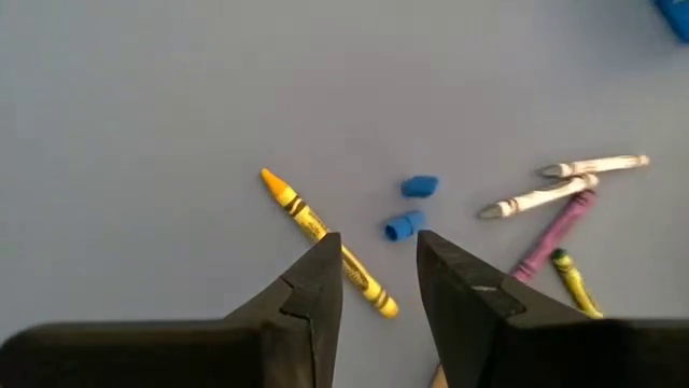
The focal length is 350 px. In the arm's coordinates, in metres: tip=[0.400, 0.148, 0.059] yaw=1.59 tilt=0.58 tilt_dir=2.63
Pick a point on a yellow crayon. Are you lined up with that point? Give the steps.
Yellow crayon: pixel (287, 198)
Spot straight below the gripper: (323, 246)
Error right in the picture ≈ -0.019 m
Error up in the picture ≈ 0.021 m
Picture right, in the arm's axes = (cos(yaw), sin(yaw)) = (cos(1.59), sin(1.59)) = (-0.019, 1.000)
Picture up, in the arm's axes = (-sin(yaw), cos(yaw)) = (-1.000, -0.019)
Move = error right × picture right + error up × picture up = -0.019 × (-0.019, 1.000) + 0.021 × (-1.000, -0.019) = (-0.021, -0.019) m
New position = tip + move = (0.400, 0.148) + (-0.021, -0.019) = (0.379, 0.129) m
Length of the move = √((-0.021)² + (-0.019)²) = 0.028 m
Lined up (within 0.02 m)? 0.028 ≥ 0.02, so no
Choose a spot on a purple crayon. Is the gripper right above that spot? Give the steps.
Purple crayon: pixel (582, 201)
Spot straight below the gripper: (323, 246)
Error right in the picture ≈ 0.168 m
Error up in the picture ≈ 0.028 m
Picture right, in the arm's axes = (cos(yaw), sin(yaw)) = (cos(1.59), sin(1.59)) = (-0.019, 1.000)
Picture up, in the arm's axes = (-sin(yaw), cos(yaw)) = (-1.000, -0.019)
Move = error right × picture right + error up × picture up = 0.168 × (-0.019, 1.000) + 0.028 × (-1.000, -0.019) = (-0.031, 0.167) m
New position = tip + move = (0.400, 0.148) + (-0.031, 0.167) = (0.369, 0.315) m
Length of the move = √((-0.031)² + 0.167²) = 0.170 m
Lined up (within 0.02 m)? 0.170 ≥ 0.02, so no
